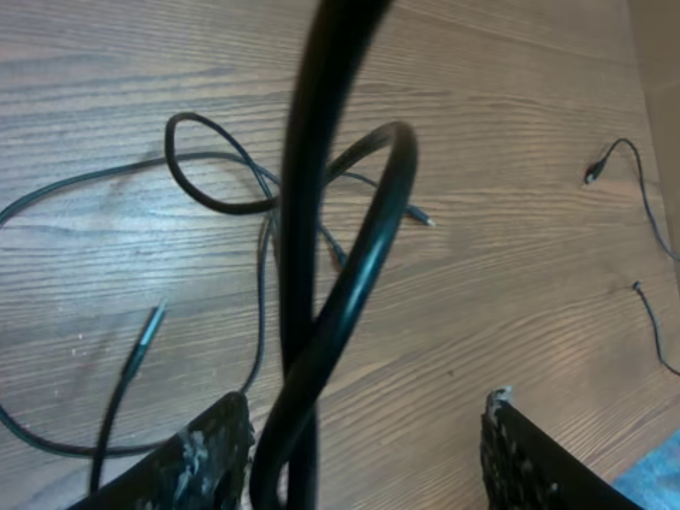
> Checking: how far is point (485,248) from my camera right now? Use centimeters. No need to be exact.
54 cm
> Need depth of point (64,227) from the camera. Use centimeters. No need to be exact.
33 cm
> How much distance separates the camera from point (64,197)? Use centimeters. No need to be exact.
34 cm
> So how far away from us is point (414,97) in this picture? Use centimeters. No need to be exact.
51 cm
